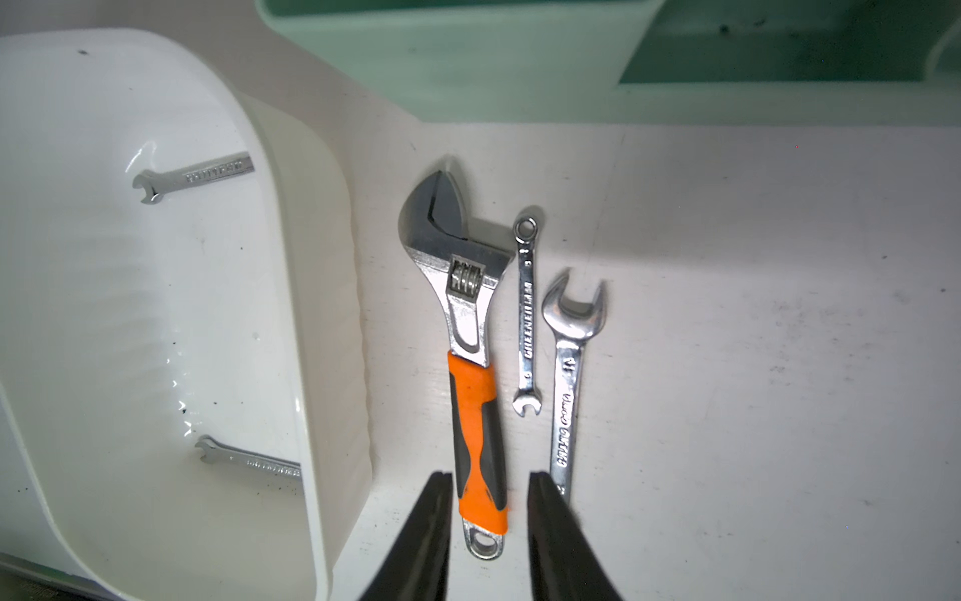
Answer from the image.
1. How far must I translate sideways so my jaws align with the small silver wrench @ x=525, y=226 (inches)? Tell me briefly.
0.8 in to the right.
2. how far forward along the tool axis is the small silver wrench @ x=525, y=226 relative to the finger tips
I need it in inches. Tell me briefly.
3.6 in from the fingertips.
